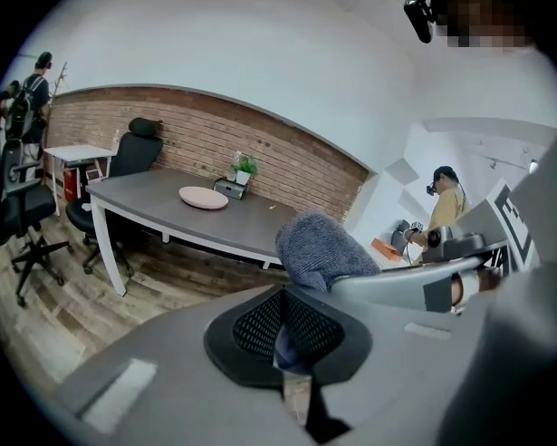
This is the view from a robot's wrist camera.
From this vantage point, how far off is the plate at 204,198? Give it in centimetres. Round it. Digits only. 66
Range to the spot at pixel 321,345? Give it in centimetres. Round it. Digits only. 6
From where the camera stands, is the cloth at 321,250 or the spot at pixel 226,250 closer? cloth at 321,250
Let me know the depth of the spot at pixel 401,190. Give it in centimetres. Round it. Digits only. 118
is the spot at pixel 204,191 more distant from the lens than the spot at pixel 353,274 Yep.
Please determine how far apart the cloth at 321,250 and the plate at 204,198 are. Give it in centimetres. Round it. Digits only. 72
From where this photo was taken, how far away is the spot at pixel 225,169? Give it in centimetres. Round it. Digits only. 109
